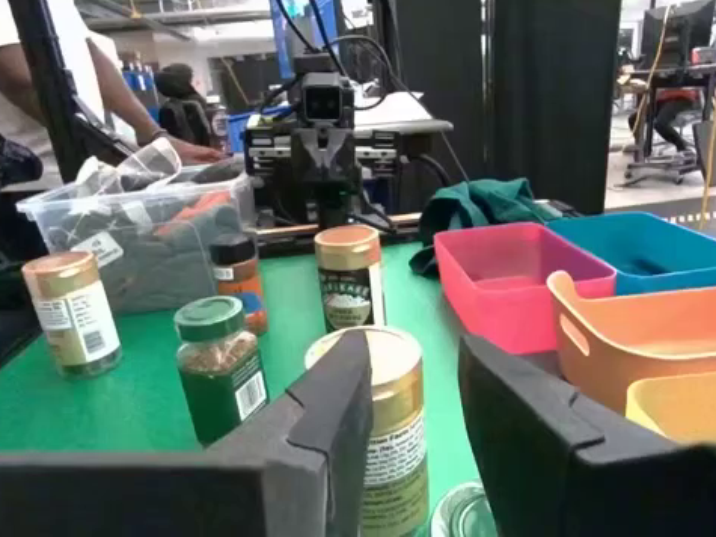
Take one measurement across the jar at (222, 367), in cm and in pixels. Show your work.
True size ≈ 5.2 cm
Edge pixels: (182, 378), (260, 357)
Size in the image = √((260 − 182)² + (378 − 357)²) = 81 px
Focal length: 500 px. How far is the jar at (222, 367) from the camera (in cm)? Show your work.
Distance = focal length × true size ÷ size in the image = 500 × 5.2 ÷ 81 = 32.1 cm
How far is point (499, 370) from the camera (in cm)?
8.5
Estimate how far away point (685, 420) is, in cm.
28.3
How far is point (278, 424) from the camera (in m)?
0.065
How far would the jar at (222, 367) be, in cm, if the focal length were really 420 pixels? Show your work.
Distance = focal length × true size ÷ size in the image = 420 × 5.2 ÷ 81 = 27.0 cm
